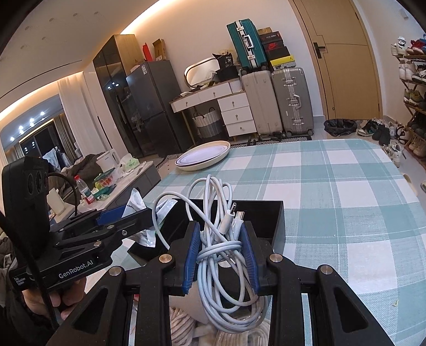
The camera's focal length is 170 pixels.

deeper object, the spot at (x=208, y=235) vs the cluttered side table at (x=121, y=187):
the cluttered side table at (x=121, y=187)
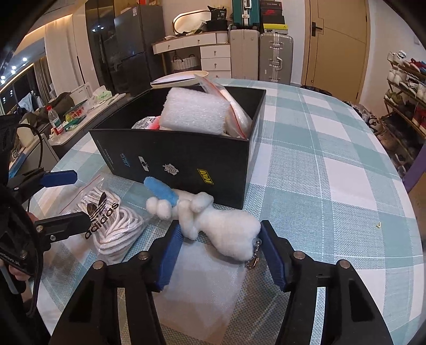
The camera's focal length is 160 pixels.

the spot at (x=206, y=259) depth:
0.12 m
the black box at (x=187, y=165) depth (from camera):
0.12 m
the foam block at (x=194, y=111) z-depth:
0.08 m
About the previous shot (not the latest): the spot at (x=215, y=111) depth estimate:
2.03 m
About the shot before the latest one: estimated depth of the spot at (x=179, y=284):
0.06 m
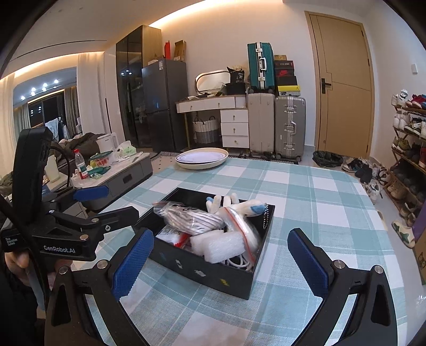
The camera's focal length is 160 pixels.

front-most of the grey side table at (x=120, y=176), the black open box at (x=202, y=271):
the black open box
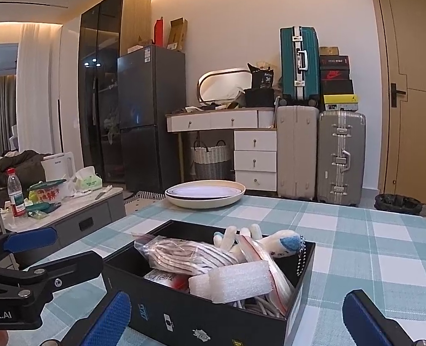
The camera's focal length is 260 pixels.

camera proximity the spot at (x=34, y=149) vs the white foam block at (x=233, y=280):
the white foam block at (x=233, y=280)
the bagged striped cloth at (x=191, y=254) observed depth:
0.21 m
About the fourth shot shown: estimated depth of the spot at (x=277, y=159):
1.91 m
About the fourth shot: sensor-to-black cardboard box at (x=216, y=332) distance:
0.16 m
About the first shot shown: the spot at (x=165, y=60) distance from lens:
2.07 m
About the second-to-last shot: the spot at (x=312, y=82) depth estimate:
1.58 m
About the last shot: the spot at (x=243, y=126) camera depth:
1.99 m
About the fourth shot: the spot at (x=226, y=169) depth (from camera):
2.23 m
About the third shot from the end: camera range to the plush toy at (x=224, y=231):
0.11 m
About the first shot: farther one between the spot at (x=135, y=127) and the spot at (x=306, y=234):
the spot at (x=135, y=127)
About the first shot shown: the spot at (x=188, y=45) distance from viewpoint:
1.92 m
